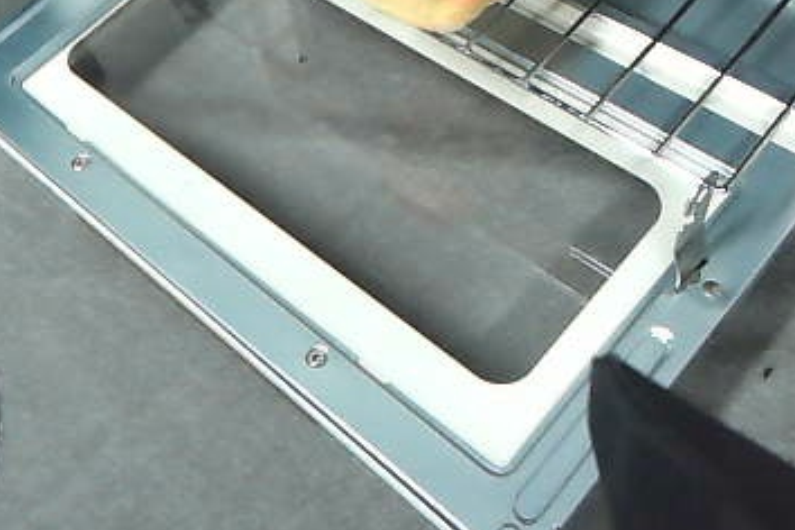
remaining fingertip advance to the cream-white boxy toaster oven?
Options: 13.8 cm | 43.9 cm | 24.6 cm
24.6 cm
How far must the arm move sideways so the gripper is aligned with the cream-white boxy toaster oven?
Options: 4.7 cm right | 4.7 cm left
4.7 cm right
